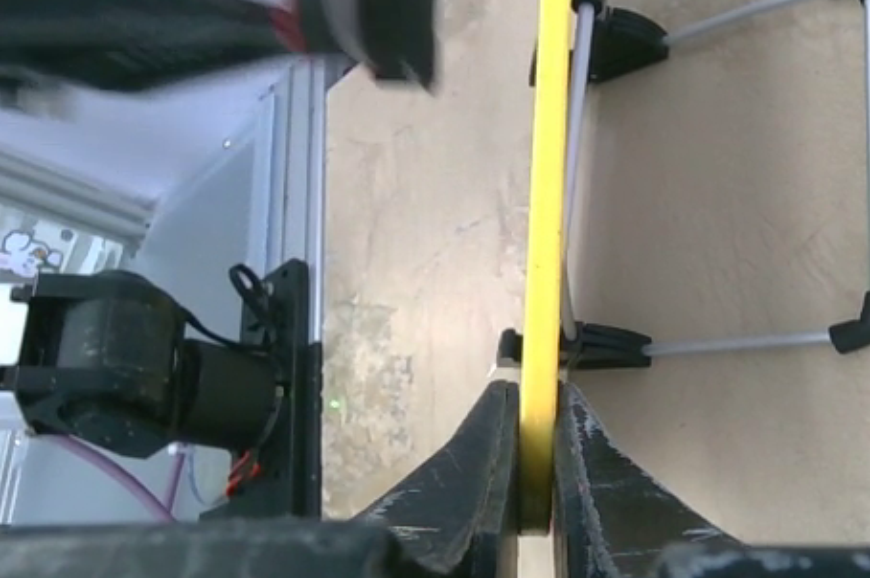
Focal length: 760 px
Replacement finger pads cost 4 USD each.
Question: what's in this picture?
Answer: A wrist-camera view of scuffed dark gripper jaws holding a long yellow strip over a tan surface, with a thin grey rod frame and black robot hardware nearby.

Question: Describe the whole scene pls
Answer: Two dark, worn gripper fingers hold a yellow bar upright in the view, above a worn tan surface. To the right is a frame of thin grey rods with black connectors and feet. On the left there's a black motor-like unit with cables, and a blurry dark arm-like part comes in at the top.

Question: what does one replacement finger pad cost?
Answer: 4 USD

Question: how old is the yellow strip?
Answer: Can't tell from the photo.

Question: remaining end effector advance to the point seen at (554, 125)? Give it in centimeters. A rough figure will do.
Answer: 3

